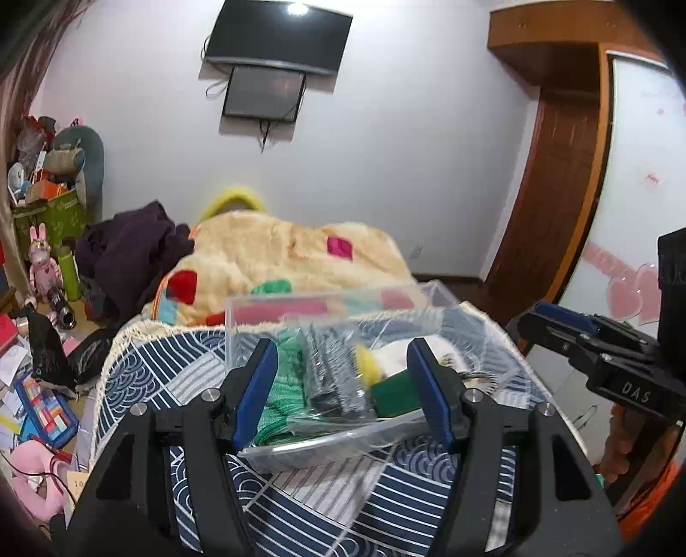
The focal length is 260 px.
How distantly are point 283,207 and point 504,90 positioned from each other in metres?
2.009

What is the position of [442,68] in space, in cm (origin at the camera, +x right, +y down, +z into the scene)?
(66.3, -140.0, 126.3)

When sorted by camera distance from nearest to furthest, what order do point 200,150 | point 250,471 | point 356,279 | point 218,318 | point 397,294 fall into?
point 250,471 → point 397,294 → point 218,318 → point 356,279 → point 200,150

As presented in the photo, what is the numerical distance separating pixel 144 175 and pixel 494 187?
2.534 metres

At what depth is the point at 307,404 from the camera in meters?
0.175

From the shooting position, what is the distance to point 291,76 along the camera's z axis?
1047 millimetres

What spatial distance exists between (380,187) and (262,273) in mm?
1209

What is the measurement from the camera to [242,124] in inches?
46.01

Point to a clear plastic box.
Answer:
(299, 309)

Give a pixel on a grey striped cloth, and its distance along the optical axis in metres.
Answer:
(335, 377), 0.178 metres

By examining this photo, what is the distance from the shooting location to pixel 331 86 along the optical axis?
1191 millimetres

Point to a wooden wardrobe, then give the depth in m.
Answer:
(545,214), 1.613 m

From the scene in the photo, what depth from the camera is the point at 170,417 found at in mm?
64

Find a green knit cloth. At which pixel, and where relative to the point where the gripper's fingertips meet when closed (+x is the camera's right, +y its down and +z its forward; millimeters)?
[287,385], offset (-42, 48, 55)

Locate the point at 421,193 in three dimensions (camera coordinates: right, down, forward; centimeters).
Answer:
(54.5, -58.3, 171.7)

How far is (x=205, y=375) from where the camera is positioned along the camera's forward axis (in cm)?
23.9

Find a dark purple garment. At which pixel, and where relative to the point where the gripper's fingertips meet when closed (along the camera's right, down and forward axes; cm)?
[128, 256], offset (-49.9, -8.2, 33.0)

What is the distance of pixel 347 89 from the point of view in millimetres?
1222

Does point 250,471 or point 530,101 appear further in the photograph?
point 530,101

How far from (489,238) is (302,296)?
2369 millimetres

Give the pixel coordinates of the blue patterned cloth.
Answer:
(325,505)

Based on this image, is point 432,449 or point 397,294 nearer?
point 432,449

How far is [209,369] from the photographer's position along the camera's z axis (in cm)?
24.7
